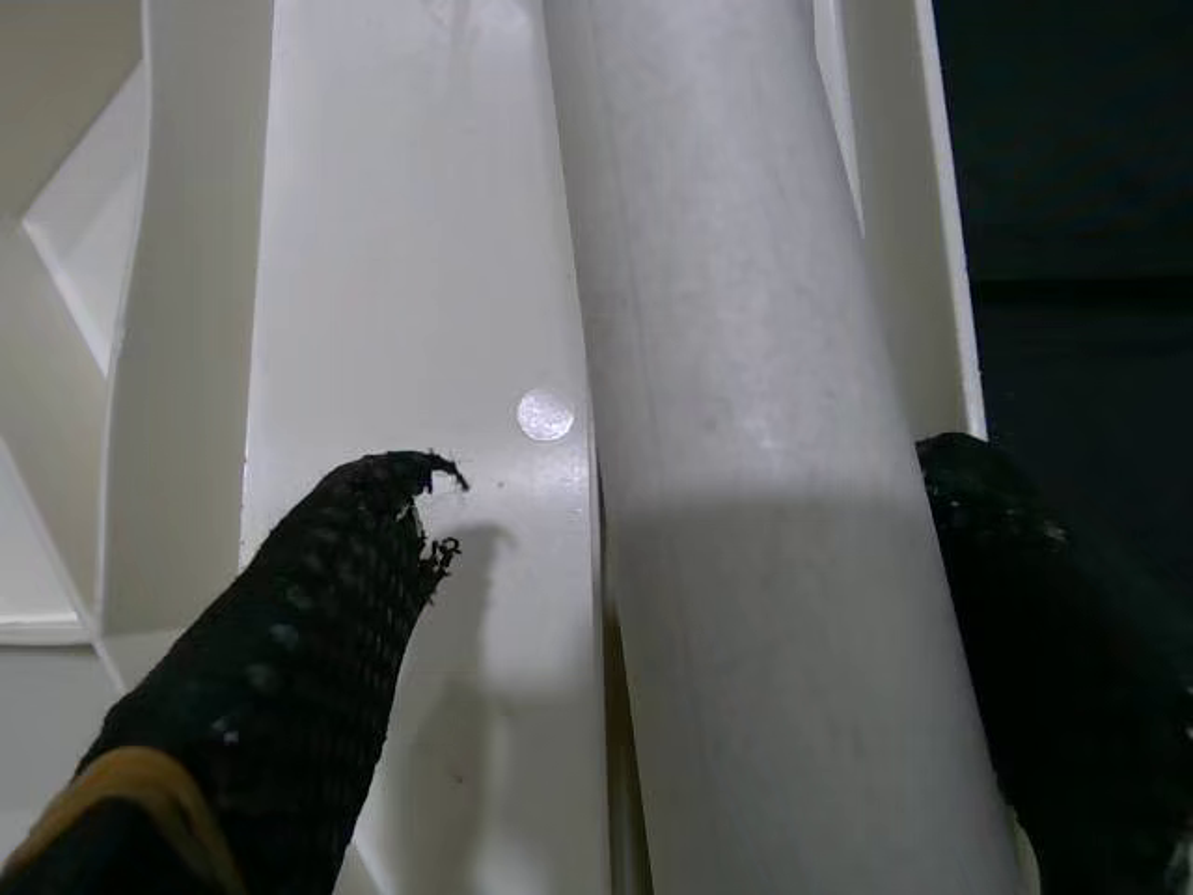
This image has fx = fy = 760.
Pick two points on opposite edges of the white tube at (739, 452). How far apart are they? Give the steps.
Actual size: about 3.3 cm
Endpoints: (602, 474), (904, 427)
Size in pixels = sqrt((904 - 602)^2 + (474 - 427)^2) = 306 px
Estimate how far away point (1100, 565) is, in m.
0.07
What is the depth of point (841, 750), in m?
0.07
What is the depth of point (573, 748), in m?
0.14
